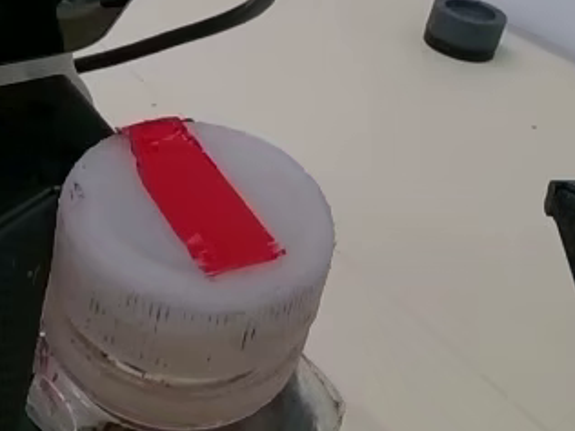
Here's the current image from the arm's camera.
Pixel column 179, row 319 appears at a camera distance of 93 mm.
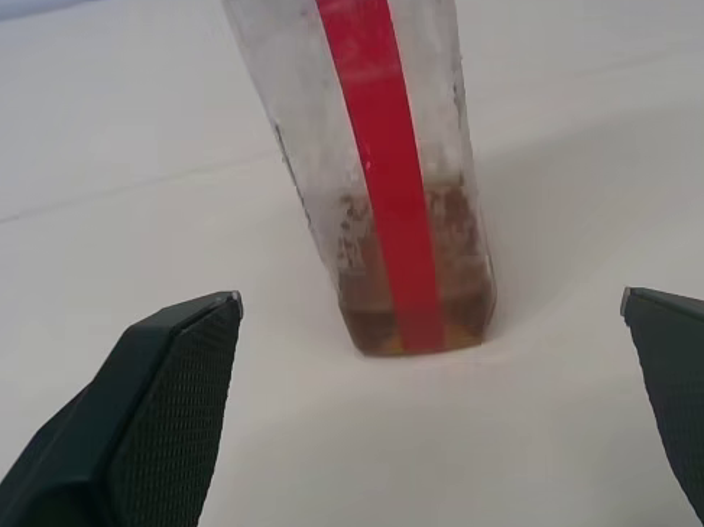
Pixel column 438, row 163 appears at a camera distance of 138 mm.
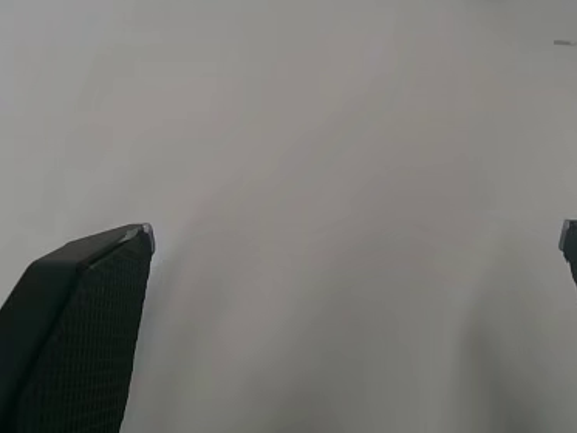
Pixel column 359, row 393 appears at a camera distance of 130 mm.
